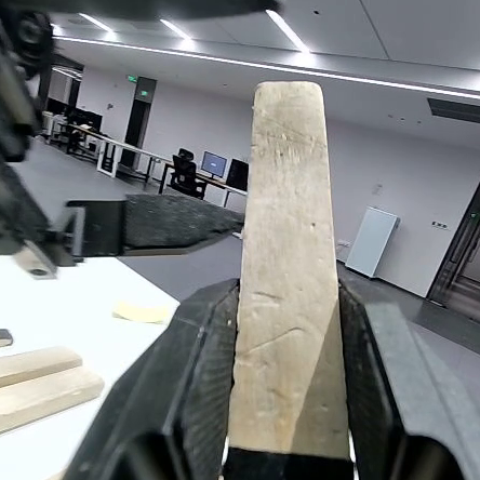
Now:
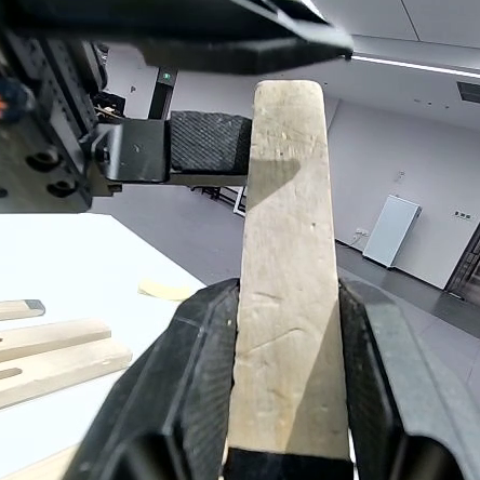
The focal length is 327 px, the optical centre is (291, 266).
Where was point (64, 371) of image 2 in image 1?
[32, 404]
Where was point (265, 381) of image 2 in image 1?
moved
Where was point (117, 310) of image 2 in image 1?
[90, 336]
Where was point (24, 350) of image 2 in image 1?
out of view
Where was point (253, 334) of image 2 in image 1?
moved
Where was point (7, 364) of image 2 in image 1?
out of view
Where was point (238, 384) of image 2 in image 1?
moved
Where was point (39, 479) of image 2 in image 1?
out of view
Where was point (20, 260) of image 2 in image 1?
out of view
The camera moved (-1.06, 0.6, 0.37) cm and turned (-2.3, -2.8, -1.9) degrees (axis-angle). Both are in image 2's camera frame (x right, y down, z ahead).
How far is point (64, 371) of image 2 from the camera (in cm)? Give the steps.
Match in image 1: (32, 404)
Lens distortion: small
With the camera's turn undone = (32, 404) rotated by (2.3, 2.8, 1.9) degrees = (57, 376)
Parallax in x = 57 - 64 = -7 px, too small to triangulate
Depth: about 29.8 cm
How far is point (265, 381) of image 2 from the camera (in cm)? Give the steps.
Match in image 1: it moved, so can't triangulate
Depth: about 8.4 cm
